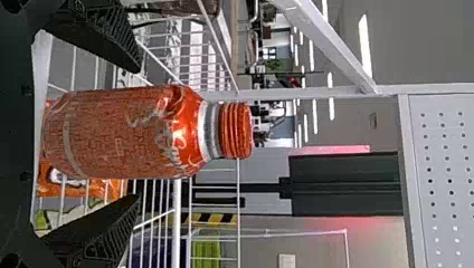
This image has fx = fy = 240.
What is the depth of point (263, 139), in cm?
790.5
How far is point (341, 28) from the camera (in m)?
4.785
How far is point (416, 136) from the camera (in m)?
0.349
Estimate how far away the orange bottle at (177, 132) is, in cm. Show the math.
Physical size: about 12.8 cm
Endpoints: (44, 132), (252, 132)
Apparent size = 252 - 44 = 208 px
Distance from the camera = focal length * physical size / apparent size = 240 * 12.8 / 208 = 14.8 cm
